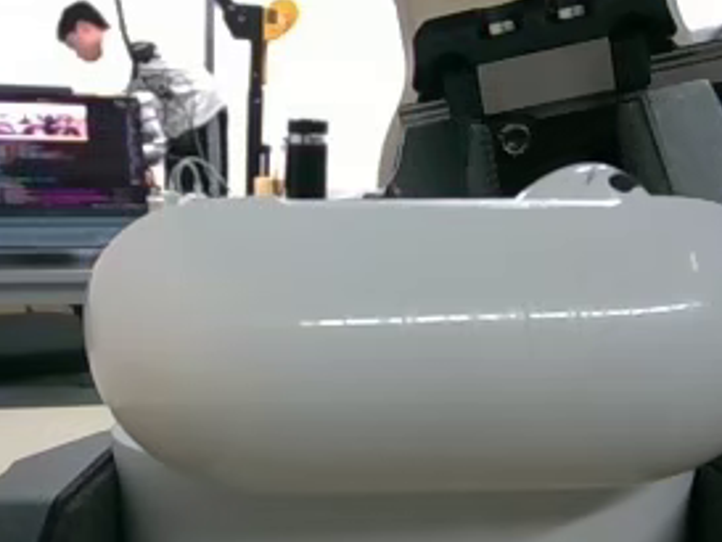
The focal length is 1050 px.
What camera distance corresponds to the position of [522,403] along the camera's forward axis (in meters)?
0.075

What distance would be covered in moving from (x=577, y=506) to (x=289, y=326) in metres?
0.030

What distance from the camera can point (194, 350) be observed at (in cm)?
7.3

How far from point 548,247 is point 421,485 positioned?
0.82 inches

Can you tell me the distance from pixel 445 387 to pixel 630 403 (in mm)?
14

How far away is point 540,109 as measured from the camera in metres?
0.173

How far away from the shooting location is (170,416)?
0.074 metres

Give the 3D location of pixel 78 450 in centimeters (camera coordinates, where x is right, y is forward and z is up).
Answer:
(-2.6, 9.0, -1.6)

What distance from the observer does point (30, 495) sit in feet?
0.257

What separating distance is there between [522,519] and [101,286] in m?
0.039

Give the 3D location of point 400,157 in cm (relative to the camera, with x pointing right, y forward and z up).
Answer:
(0.6, 17.0, 1.8)

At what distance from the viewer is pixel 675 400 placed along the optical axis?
0.251 feet

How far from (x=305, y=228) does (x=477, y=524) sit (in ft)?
0.092

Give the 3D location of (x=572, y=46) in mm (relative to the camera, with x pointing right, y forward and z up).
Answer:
(33, 172, 36)

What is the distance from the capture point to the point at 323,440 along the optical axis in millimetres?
74

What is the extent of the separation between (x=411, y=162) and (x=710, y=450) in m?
0.094

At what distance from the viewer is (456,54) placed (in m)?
0.173

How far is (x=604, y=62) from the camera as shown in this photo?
0.559ft
